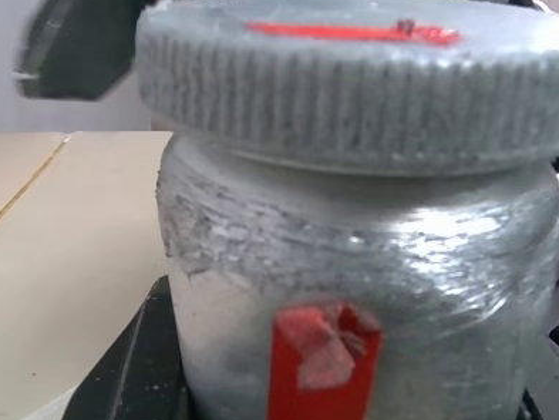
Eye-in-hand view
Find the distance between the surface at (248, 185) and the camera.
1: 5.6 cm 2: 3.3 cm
1: 5.6 cm

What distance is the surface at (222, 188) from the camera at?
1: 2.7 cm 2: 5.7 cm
2: 5.7 cm

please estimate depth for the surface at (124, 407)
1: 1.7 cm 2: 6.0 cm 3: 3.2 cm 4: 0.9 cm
2: 6.0 cm

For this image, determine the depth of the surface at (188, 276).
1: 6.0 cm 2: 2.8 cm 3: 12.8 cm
1: 6.0 cm

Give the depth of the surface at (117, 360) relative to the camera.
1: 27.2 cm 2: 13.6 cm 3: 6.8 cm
3: 6.8 cm

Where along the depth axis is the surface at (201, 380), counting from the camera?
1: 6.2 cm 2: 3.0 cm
1: 6.2 cm

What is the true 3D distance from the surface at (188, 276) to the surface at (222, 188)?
1.1 cm

